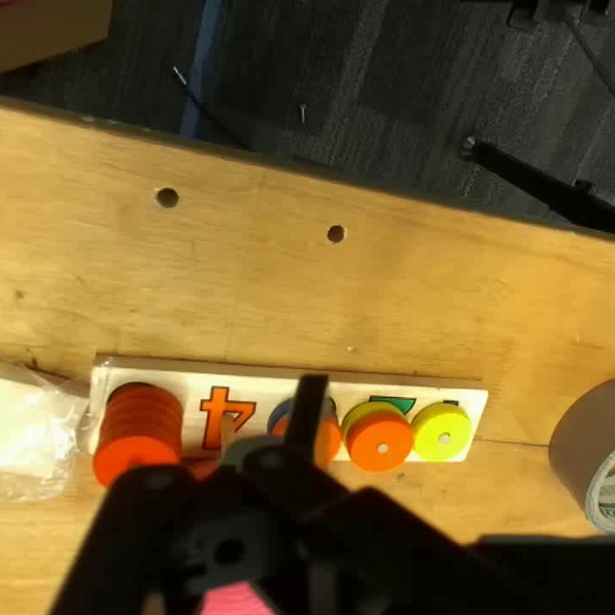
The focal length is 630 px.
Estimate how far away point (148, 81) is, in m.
1.06
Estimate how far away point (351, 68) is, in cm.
113.8
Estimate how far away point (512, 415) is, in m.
0.40
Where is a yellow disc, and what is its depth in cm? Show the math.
Position in the image: (441, 424)
Edge pixels: (413, 432), (470, 432)
Size in pixels = 470 − 413 = 57 px
True size ≈ 3.5 cm
Distance = focal length × true size ÷ size in pixels = 630 × 3.5 ÷ 57 = 38.7 cm
